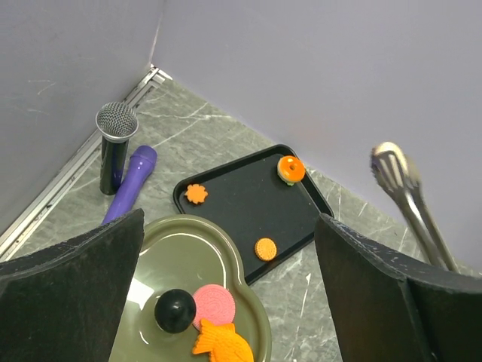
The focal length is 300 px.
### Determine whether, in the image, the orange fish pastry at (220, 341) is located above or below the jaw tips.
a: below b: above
a

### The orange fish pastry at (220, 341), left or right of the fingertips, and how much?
left: 0.011 m

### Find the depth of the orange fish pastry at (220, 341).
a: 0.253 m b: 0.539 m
a

